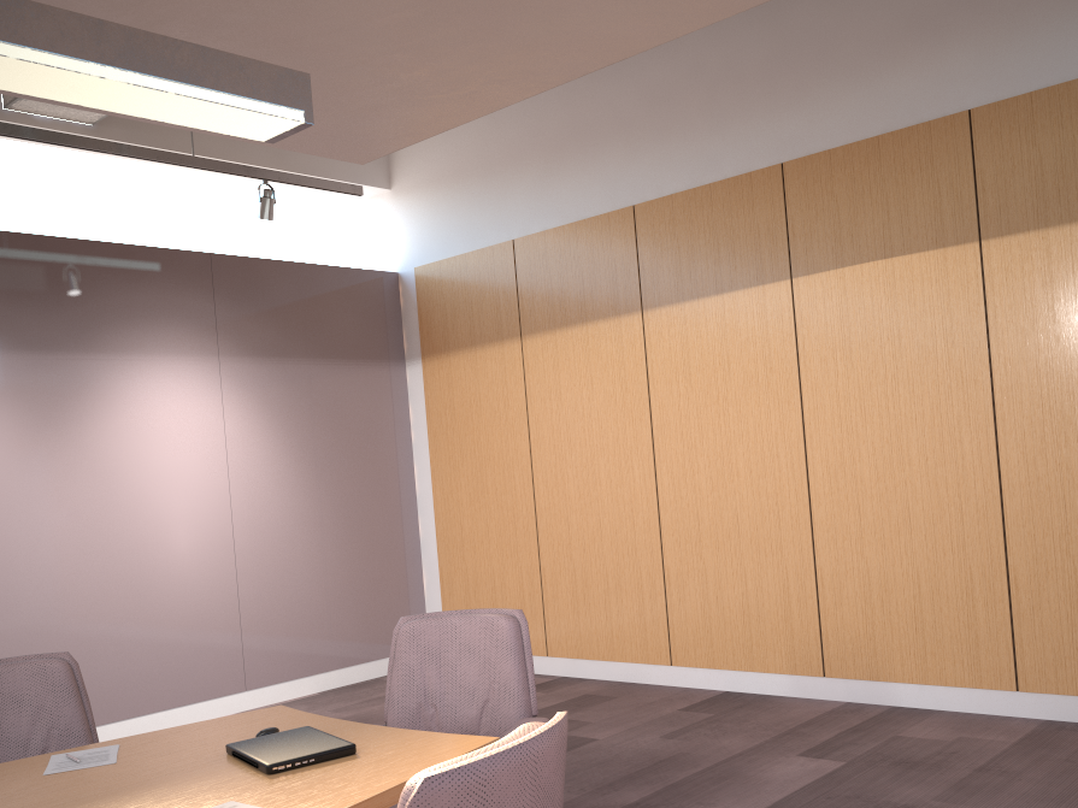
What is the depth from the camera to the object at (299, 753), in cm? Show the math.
Opposite edges: (226, 746), (355, 750)
Physical span across the line of sight ≈ 33.1 cm
Apparent span = √((355 − 226)² + (750 − 746)²) = 129 px
Focal length ≈ 1070 px
Depth = focal length × physical span / apparent span = 1070 × 33.1 / 129 = 274.6 cm
